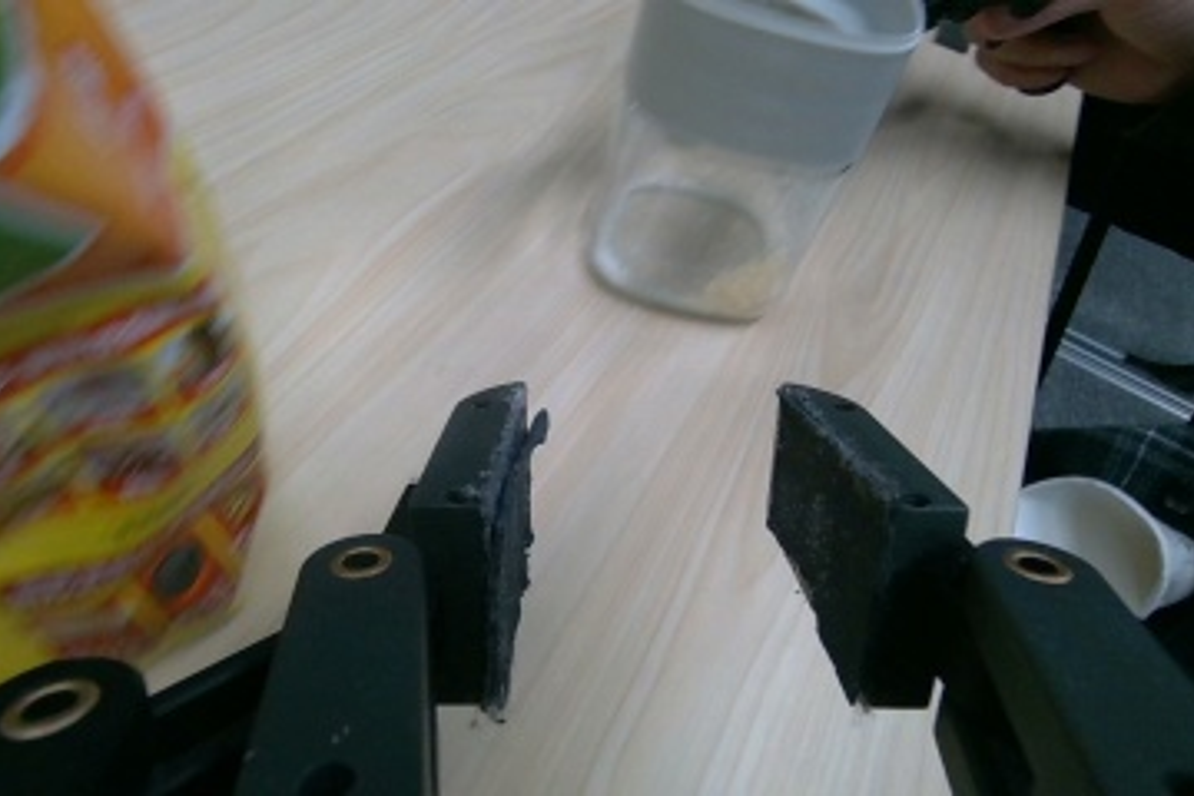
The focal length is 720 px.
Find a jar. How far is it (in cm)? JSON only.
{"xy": [741, 157], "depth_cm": 20.0}
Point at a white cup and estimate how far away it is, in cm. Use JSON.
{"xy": [1106, 538], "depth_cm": 30.0}
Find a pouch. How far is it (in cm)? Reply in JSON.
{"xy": [44, 316], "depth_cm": 8.6}
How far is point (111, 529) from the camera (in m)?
0.119
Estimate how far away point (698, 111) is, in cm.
19.3
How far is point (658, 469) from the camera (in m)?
0.213
